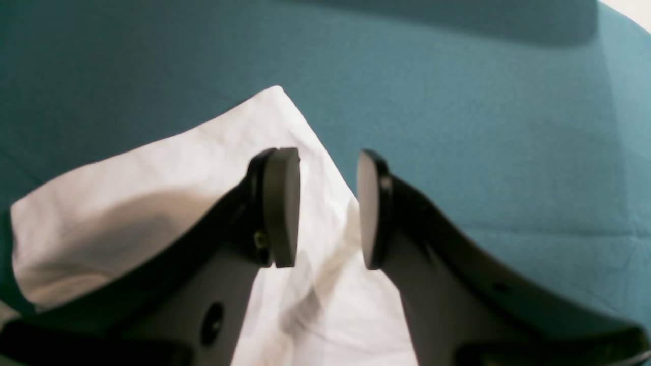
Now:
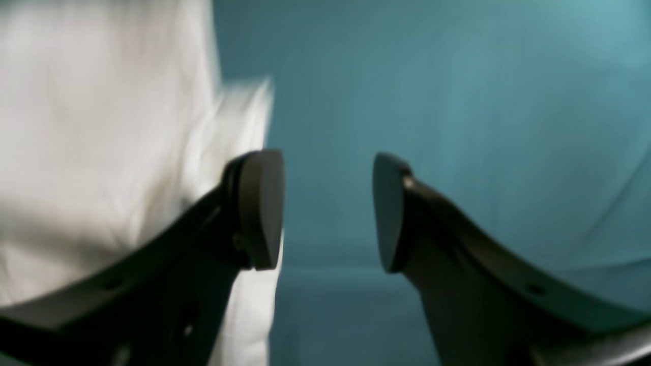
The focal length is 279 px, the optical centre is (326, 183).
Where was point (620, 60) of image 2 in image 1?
out of view
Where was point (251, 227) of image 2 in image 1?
on the gripper
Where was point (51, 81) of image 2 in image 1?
out of view
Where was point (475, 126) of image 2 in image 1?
out of view
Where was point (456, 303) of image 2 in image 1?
on the gripper
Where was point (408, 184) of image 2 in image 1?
on the gripper
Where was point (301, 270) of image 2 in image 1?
out of view
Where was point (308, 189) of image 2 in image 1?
out of view
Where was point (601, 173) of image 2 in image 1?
out of view
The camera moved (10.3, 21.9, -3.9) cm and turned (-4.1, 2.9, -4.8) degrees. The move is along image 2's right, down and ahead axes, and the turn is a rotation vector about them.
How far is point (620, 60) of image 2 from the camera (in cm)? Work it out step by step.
In image 1: out of view, so can't triangulate
Estimated depth: about 33.4 cm
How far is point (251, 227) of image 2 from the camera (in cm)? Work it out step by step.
In image 1: it moves with the camera, so can't triangulate
Estimated depth: about 8.3 cm
